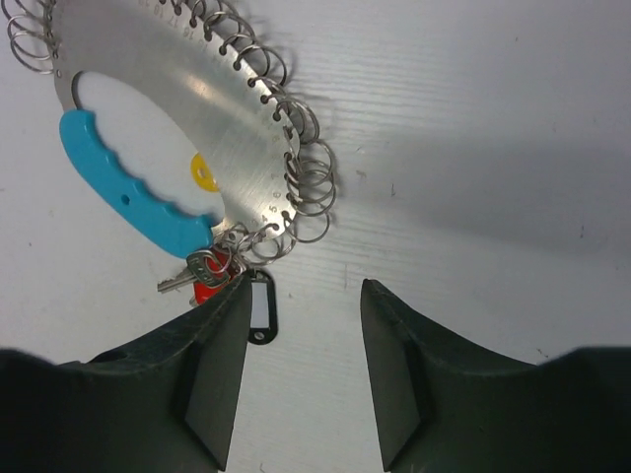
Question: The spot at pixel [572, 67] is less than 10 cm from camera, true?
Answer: no

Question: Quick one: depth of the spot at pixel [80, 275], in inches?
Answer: Somewhere near 10.6 in.

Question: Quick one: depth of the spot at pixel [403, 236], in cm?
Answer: 18.5 cm from the camera.

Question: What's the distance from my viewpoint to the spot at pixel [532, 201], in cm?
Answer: I'd estimate 16.2 cm.

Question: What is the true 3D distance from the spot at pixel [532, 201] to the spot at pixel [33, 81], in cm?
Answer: Looks like 27.5 cm.

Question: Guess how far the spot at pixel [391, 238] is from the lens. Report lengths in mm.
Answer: Roughly 187 mm from the viewpoint.

